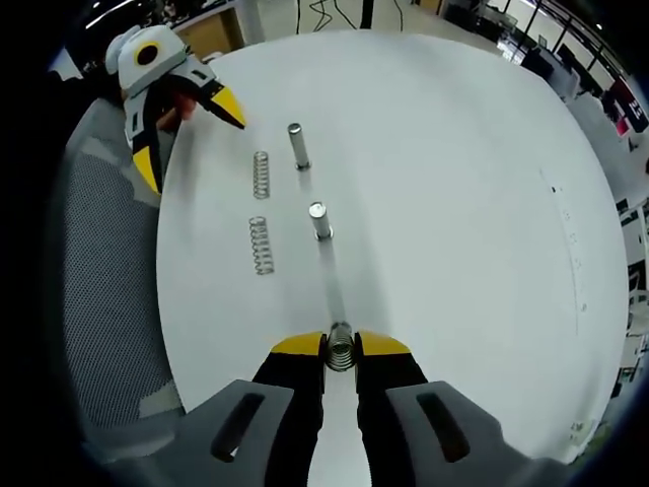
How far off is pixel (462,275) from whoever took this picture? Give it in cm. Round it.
The image puts pixel (462,275) at a depth of 18 cm.
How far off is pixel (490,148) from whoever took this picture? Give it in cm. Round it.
The image puts pixel (490,148) at a depth of 22 cm.
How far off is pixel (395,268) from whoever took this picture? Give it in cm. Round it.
The image puts pixel (395,268) at a depth of 18 cm.
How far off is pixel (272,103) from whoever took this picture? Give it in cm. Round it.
The image puts pixel (272,103) at a depth of 25 cm.
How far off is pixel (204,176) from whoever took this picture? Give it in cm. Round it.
The image puts pixel (204,176) at a depth of 22 cm.
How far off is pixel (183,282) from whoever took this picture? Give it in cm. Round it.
The image puts pixel (183,282) at a depth of 19 cm.
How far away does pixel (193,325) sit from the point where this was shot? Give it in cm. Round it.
The camera's distance to pixel (193,325) comes out to 17 cm.
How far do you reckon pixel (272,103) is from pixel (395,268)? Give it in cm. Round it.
The distance from pixel (272,103) to pixel (395,268) is 26 cm.
